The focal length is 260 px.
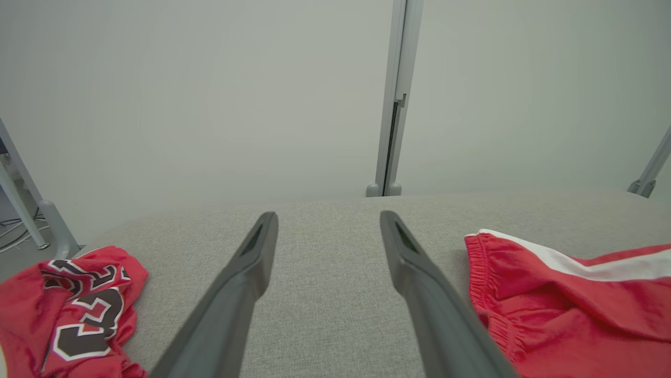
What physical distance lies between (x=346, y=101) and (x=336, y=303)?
55.7 centimetres

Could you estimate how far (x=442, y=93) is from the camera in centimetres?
69.5

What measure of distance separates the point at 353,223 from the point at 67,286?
0.317 meters

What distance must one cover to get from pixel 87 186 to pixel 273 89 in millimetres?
591

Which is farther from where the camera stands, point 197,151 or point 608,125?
point 608,125

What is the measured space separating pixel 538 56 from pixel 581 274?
0.686 metres

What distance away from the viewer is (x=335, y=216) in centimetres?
41.3

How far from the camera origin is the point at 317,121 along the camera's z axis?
0.695 meters

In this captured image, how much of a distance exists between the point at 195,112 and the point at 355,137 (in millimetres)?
421

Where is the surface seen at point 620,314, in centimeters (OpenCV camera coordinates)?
(24.2, 9.7, 20.5)

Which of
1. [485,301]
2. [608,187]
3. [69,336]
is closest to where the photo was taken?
[69,336]

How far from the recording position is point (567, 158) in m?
0.841

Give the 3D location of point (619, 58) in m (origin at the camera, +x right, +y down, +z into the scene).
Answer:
(0.814, -0.408, 0.686)

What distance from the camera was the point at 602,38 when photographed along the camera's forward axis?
0.656m

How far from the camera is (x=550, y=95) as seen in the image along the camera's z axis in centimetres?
72.5

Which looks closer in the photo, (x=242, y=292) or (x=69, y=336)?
(x=242, y=292)

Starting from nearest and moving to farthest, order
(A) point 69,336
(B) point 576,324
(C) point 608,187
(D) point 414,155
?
1. (A) point 69,336
2. (B) point 576,324
3. (D) point 414,155
4. (C) point 608,187

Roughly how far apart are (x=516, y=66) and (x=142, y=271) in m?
0.918

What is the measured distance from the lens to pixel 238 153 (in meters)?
0.710

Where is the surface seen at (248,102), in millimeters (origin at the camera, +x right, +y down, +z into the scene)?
(-222, -248, 649)

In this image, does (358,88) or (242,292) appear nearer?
(242,292)

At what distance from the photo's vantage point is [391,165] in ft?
2.611

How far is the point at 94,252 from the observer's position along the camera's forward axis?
0.292 meters
